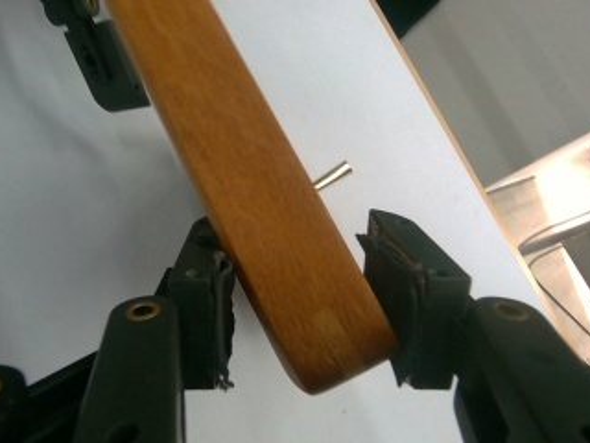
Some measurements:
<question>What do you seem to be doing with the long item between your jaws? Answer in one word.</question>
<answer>Grasping</answer>
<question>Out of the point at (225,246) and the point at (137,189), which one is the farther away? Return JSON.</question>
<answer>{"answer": "point at (137,189)"}</answer>
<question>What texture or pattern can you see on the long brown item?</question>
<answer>It has a fine wood grain with a smooth finish.</answer>
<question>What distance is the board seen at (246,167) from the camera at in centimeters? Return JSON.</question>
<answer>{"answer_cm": 8.8}</answer>
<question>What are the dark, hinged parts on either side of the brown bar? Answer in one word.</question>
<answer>Gripper</answer>
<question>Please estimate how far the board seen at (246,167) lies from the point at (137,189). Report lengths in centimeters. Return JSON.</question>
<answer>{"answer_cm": 14.2}</answer>
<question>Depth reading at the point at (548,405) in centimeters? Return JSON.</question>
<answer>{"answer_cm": 5.3}</answer>
